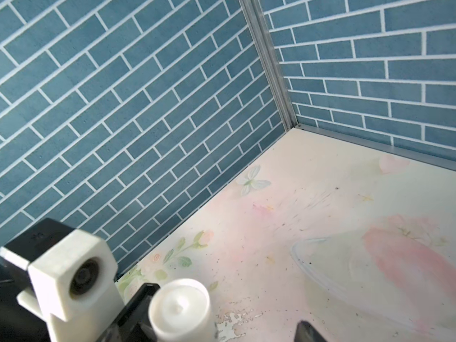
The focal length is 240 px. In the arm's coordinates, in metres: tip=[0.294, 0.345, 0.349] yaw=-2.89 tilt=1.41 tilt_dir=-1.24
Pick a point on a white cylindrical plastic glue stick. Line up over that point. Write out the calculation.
White cylindrical plastic glue stick: pixel (180, 314)
Spot straight below the gripper: (201, 336)
Offset right in the picture ≈ -0.003 m
Offset up in the picture ≈ 0.003 m
Picture right, in the arm's axes = (cos(yaw), sin(yaw)) = (cos(-2.89), sin(-2.89)) = (-0.969, -0.249)
Picture up, in the arm's axes = (-sin(yaw), cos(yaw)) = (0.249, -0.969)
Move = offset right × picture right + offset up × picture up = -0.003 × (-0.969, -0.249) + 0.003 × (0.249, -0.969) = (0.004, -0.002) m
New position = tip + move = (0.294, 0.345) + (0.004, -0.002) = (0.298, 0.343) m
Distance to move = √(0.004² + (-0.002)²) = 0.004 m
Lined up before moving (within 0.02 m)? 0.004 < 0.02, so yes
